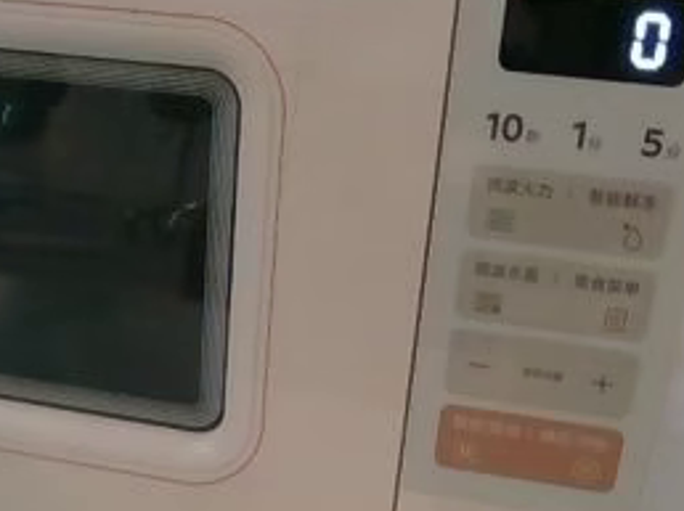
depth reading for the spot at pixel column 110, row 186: 0.346m.
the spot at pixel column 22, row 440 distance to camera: 0.374m.
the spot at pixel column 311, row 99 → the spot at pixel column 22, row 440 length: 0.165m.
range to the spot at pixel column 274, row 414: 0.354m.
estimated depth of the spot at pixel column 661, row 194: 0.312m.
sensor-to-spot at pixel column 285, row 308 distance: 0.344m.
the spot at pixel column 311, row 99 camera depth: 0.324m.
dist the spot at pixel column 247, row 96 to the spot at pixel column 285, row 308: 0.069m.
